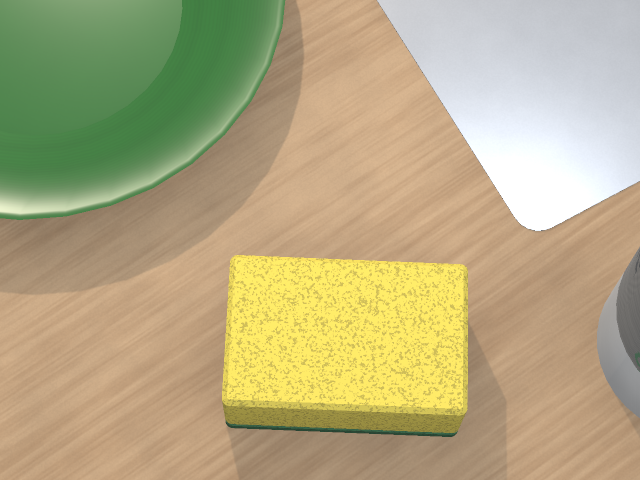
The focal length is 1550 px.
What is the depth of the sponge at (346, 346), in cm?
58.9
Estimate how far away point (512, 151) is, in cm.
65.6
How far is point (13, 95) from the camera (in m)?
0.657
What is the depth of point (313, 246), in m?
0.640
